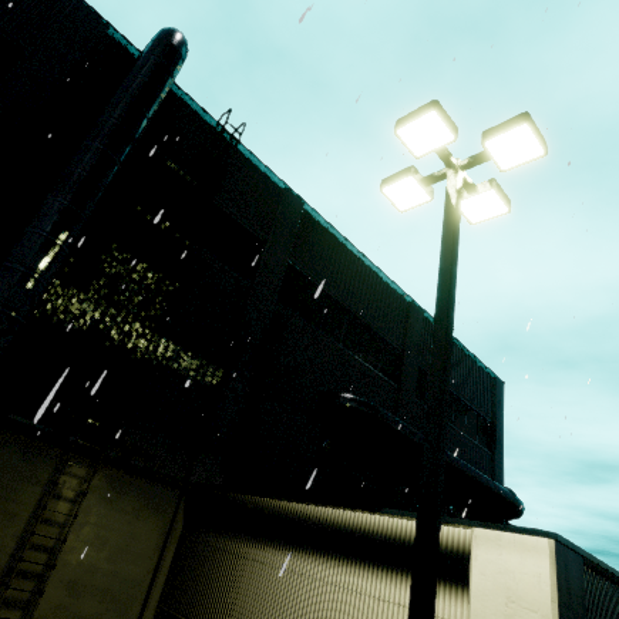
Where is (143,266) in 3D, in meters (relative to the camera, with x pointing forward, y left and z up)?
(11.39, 4.33, 1.15)

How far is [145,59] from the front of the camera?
11.0 meters

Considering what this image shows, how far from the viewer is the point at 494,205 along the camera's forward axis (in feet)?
25.4

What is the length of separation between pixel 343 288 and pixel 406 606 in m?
11.8

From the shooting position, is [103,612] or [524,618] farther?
[103,612]

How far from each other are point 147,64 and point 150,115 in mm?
1370

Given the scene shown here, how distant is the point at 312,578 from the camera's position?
7.79m

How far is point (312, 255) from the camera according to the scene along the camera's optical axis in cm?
1639

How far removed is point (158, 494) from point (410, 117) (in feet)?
31.4

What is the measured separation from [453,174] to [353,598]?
6.66 metres

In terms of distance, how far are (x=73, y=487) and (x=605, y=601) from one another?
946cm

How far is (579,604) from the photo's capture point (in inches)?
231

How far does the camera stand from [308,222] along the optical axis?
16567mm

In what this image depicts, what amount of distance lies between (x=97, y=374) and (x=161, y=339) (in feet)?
6.04

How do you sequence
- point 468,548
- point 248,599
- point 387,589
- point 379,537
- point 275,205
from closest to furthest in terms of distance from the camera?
point 468,548 < point 387,589 < point 379,537 < point 248,599 < point 275,205

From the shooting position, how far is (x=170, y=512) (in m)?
10.8

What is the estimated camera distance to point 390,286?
64.7 ft

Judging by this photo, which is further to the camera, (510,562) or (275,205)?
(275,205)

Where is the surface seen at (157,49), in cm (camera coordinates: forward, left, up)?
(1124, 398, 681)

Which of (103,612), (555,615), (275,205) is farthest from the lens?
(275,205)

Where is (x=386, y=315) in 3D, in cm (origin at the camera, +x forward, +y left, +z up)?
(1906, -307, -14)

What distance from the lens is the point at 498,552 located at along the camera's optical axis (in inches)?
236
